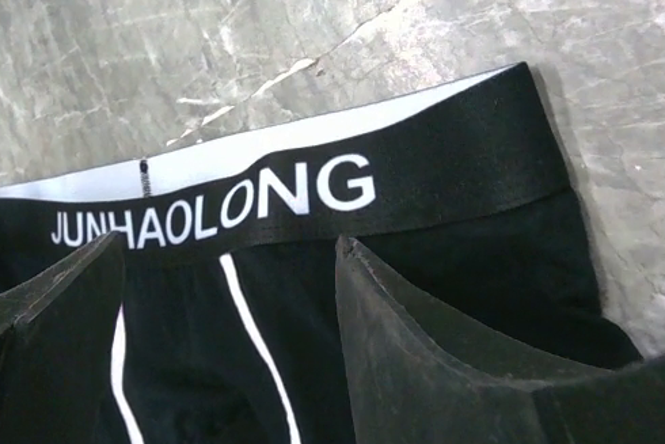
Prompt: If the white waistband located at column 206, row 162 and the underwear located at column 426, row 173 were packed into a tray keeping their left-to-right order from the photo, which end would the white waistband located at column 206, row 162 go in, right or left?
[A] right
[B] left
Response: [B]

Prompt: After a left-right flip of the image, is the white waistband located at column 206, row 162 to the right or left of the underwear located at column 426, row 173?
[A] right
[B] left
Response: [A]

